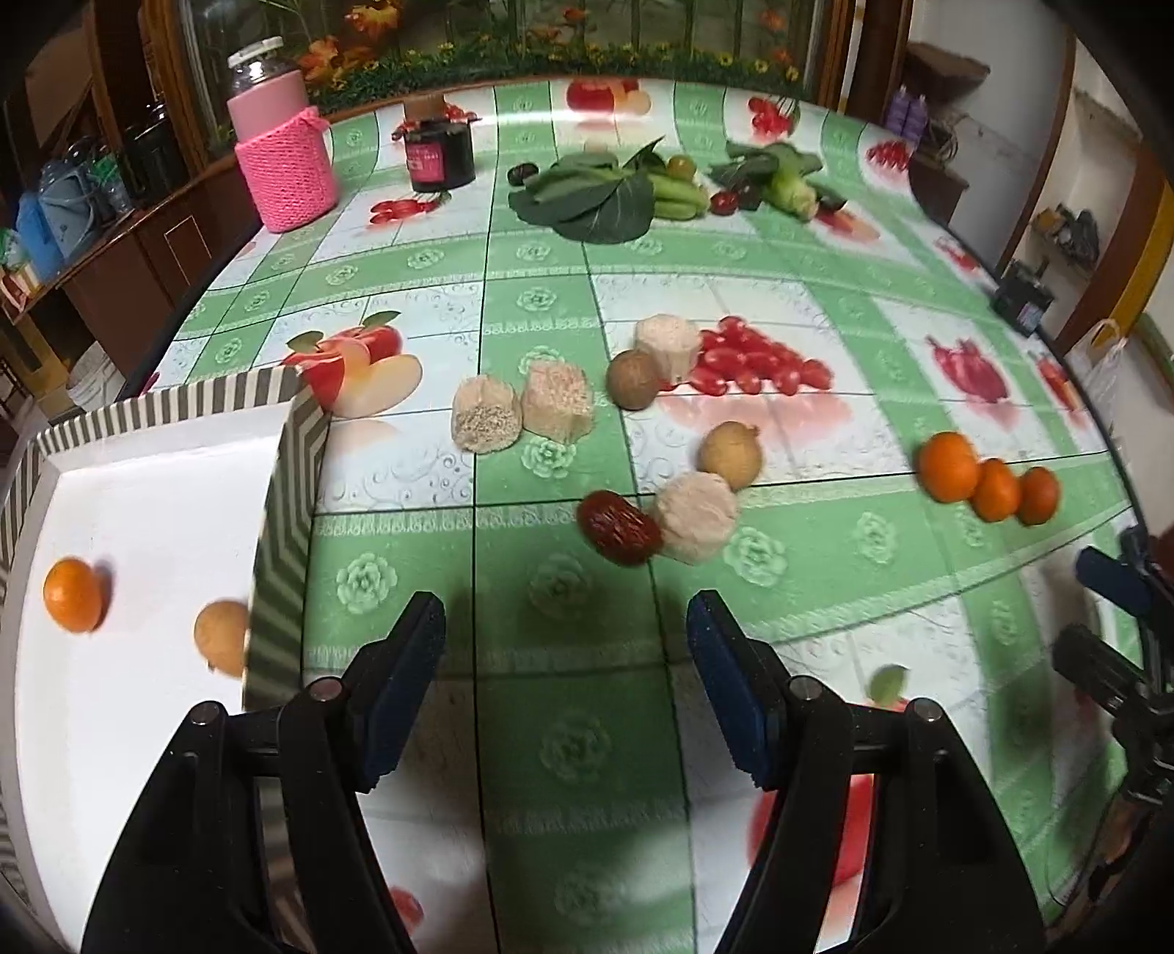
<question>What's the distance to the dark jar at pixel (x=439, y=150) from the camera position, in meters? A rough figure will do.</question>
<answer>0.28 meters.</answer>
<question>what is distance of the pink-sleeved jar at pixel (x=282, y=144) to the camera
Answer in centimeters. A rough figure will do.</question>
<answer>23 centimeters.</answer>
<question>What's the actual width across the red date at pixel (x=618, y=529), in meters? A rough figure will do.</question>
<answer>0.02 meters.</answer>
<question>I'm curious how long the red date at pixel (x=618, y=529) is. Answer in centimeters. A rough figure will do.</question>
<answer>3 centimeters.</answer>
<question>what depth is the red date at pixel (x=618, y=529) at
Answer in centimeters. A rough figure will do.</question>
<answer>14 centimeters.</answer>
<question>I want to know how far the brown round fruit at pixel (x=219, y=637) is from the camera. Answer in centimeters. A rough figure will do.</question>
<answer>11 centimeters.</answer>
